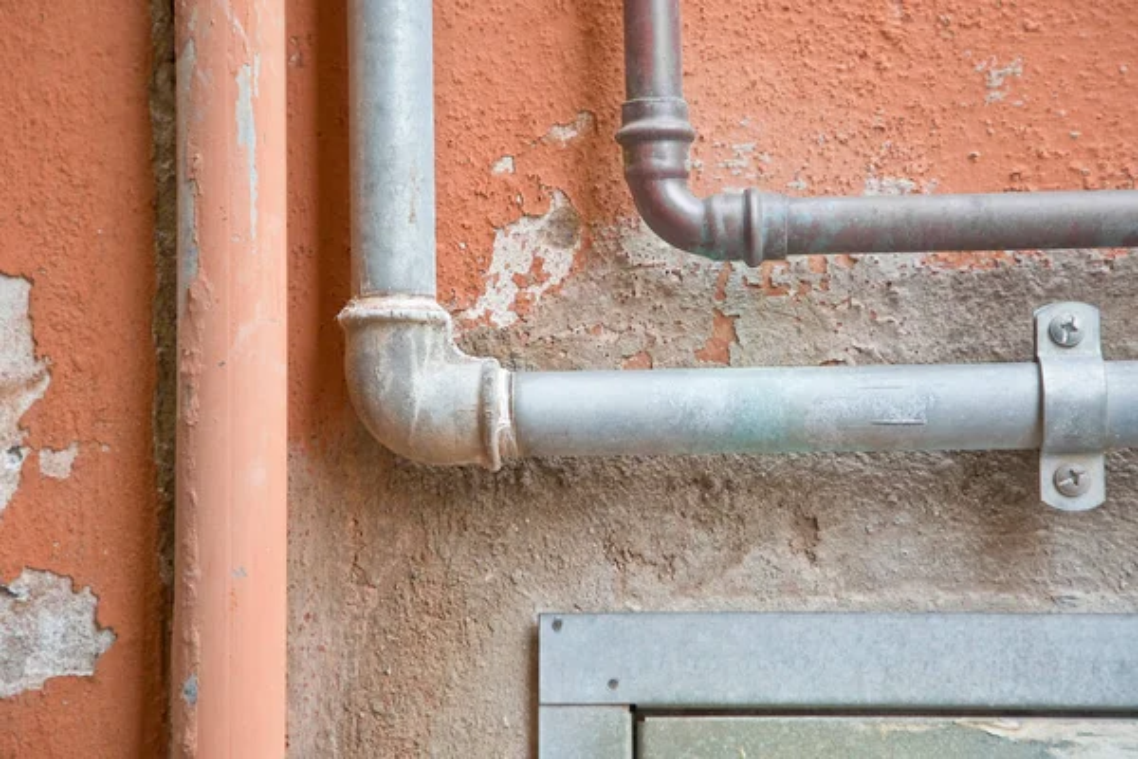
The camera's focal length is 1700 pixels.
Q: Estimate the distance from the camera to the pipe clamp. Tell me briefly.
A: Somewhere near 64.6 centimeters.
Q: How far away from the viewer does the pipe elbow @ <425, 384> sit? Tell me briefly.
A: Its depth is about 65.7 centimeters.
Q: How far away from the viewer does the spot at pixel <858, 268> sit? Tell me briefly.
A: That's 68.6 centimeters.
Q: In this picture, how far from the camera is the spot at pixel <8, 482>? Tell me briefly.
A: Roughly 68.8 centimeters from the viewpoint.
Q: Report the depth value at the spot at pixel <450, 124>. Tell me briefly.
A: Depth: 70.1 centimeters.
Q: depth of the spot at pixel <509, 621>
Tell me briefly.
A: 69.0 centimeters, roughly.
